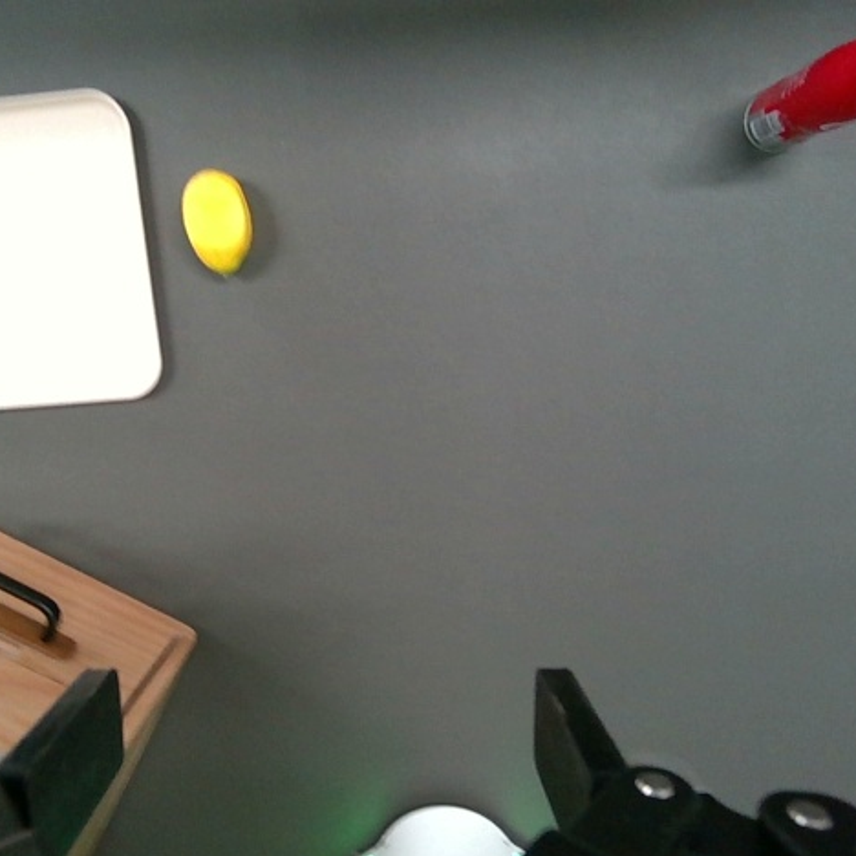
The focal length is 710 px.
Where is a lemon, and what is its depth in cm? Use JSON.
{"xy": [216, 214], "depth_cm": 59.3}
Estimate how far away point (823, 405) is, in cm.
63.8
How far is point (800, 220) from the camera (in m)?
0.608
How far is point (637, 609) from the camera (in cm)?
68.6
